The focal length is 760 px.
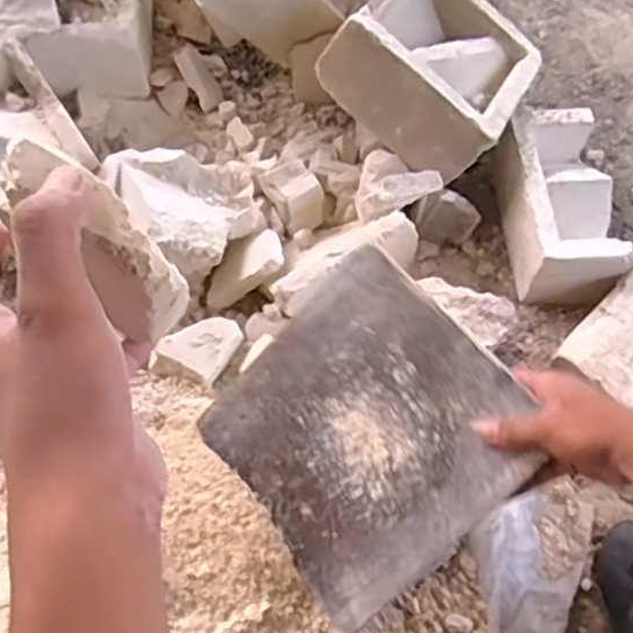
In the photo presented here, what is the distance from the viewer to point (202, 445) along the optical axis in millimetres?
712

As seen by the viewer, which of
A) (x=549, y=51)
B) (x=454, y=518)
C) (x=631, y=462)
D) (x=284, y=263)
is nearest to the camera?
(x=631, y=462)

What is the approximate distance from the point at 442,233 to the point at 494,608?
0.404m

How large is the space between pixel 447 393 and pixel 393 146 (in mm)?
358

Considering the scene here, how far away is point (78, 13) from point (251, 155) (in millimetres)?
272

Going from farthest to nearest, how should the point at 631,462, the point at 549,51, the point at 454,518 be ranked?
the point at 549,51
the point at 454,518
the point at 631,462

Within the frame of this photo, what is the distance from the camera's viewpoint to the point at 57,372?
9.89 inches

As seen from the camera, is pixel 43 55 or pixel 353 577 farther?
pixel 43 55

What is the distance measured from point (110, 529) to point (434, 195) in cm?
66.8

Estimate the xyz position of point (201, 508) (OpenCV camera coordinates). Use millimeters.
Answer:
(-100, 167, 653)

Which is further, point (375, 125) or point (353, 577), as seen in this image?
point (375, 125)

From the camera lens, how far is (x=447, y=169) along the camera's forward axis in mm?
845

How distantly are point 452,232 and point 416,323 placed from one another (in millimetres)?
244

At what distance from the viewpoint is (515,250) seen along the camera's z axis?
34.30 inches

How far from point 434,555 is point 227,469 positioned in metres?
0.200

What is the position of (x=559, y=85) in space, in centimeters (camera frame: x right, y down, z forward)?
(31.7, -30.2, 99.7)

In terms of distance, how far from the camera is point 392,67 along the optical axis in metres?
0.800

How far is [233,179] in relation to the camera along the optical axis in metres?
0.849

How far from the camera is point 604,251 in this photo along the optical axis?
31.35 inches

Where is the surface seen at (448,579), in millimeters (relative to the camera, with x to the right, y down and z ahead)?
(124, 246, 699)

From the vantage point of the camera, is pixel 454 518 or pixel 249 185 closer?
pixel 454 518

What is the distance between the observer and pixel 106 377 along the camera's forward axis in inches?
10.13

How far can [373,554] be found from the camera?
62.3 centimetres
